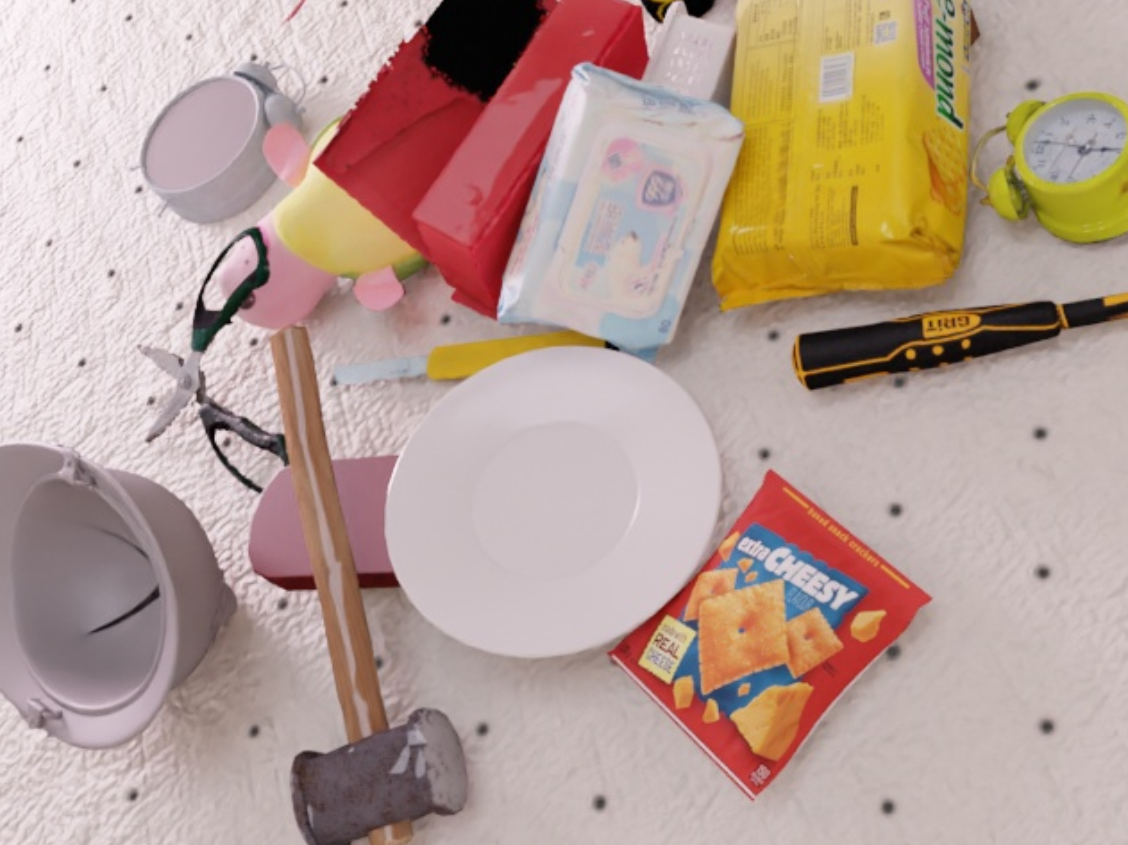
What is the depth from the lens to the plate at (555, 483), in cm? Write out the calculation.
Edge pixels: (385, 502), (722, 502)
Actual span across the view: about 20.5 cm
Span in the image = 722 - 385 = 337 px
Focal length: about 1640 px
Distance = focal length * actual span / span in the image = 1640 * 20.5 / 337 = 99.8 cm
